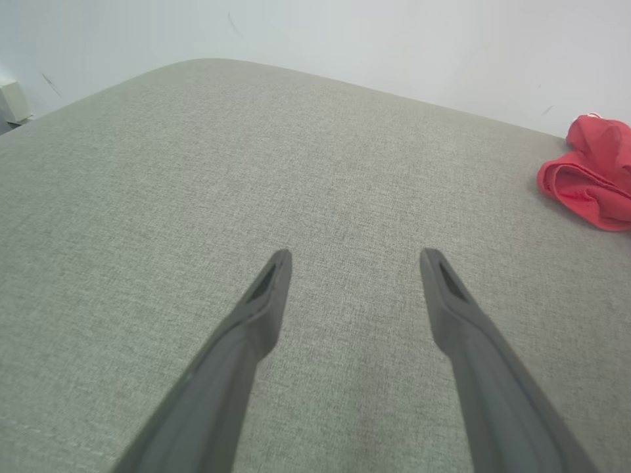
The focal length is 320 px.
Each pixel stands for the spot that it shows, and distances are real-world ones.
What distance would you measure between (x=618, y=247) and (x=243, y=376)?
0.29 meters

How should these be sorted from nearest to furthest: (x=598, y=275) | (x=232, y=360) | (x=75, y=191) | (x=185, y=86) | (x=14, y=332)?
(x=232, y=360)
(x=14, y=332)
(x=598, y=275)
(x=75, y=191)
(x=185, y=86)

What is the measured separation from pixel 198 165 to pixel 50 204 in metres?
0.09

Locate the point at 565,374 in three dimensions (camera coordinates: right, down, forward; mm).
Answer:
(137, 76, 154)

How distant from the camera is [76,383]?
0.15 m

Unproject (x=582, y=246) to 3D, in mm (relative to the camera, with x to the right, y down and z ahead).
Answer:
(198, 7, 213)

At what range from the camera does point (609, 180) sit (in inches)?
9.28

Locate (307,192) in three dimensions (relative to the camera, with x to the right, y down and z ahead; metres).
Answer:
(-0.005, -0.031, 0.234)

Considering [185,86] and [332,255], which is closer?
[332,255]

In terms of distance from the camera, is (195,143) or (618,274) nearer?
(618,274)

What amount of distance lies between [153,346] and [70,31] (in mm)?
778

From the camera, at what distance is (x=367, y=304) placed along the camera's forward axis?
0.584ft

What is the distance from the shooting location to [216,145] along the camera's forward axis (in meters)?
0.27

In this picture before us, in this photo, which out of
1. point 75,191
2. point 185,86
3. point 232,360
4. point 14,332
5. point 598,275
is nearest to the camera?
point 232,360

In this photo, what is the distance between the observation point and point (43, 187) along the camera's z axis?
0.23 metres

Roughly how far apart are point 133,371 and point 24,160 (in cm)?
19.8

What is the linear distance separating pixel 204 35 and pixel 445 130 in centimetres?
50.2

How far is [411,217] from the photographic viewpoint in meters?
0.22

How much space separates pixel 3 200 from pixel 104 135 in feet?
0.29

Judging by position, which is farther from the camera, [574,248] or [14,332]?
[574,248]

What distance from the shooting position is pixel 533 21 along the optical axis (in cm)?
46.0

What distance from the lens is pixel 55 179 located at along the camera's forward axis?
0.23 m

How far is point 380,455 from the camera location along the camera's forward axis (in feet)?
0.44
